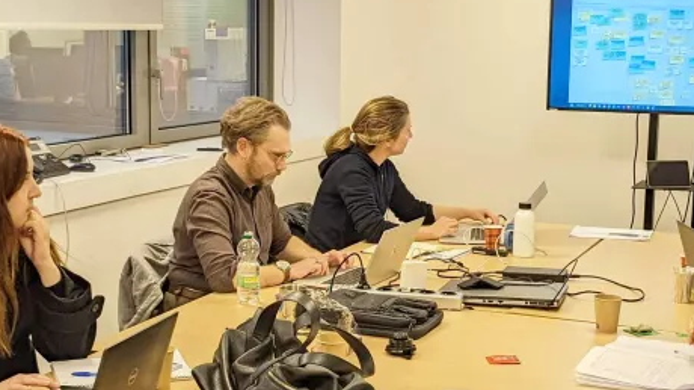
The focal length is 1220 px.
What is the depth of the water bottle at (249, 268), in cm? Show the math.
Edges: (248, 230), (247, 305)
Real span ≈ 23.7 cm
Span in the image = sqrt((248 - 247)^2 + (305 - 230)^2) = 75 px
Depth = focal length * real span / span in the image = 1220 * 23.7 / 75 = 385.5 cm
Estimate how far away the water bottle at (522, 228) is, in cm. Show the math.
Edges: (521, 203), (520, 258)
Real span ≈ 21.0 cm
Span in the image = sqrt((521 - 520)^2 + (258 - 203)^2) = 55 px
Depth = focal length * real span / span in the image = 1220 * 21.0 / 55 = 465.8 cm
